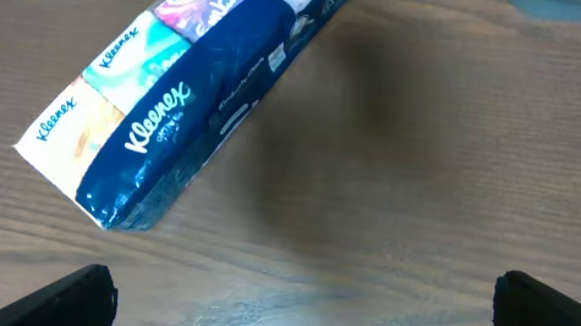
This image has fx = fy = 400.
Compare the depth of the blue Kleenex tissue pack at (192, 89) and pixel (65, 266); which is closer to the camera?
the blue Kleenex tissue pack at (192, 89)
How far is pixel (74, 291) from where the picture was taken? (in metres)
0.082 m
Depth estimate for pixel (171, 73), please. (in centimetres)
21.6 cm
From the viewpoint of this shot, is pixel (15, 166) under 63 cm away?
yes
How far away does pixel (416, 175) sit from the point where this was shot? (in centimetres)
25.7 cm
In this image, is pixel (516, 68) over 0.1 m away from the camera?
yes
